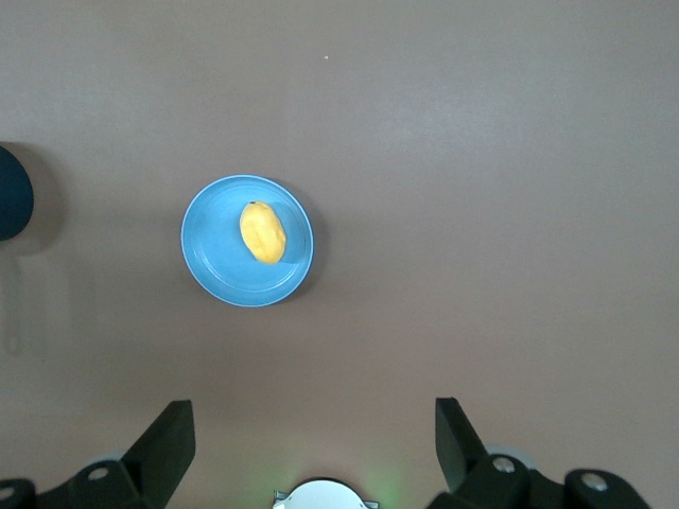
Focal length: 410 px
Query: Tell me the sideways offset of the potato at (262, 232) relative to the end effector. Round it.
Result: Left 0.09 m.
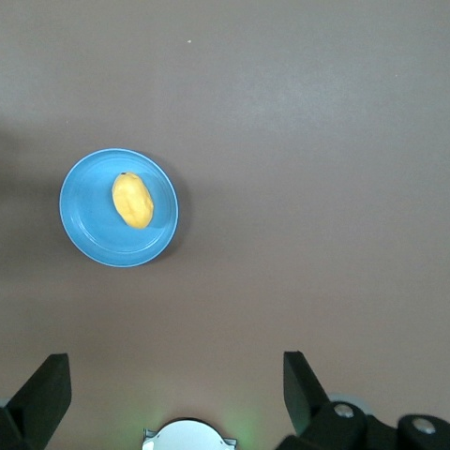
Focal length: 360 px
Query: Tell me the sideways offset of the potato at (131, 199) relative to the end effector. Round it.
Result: Left 0.09 m.
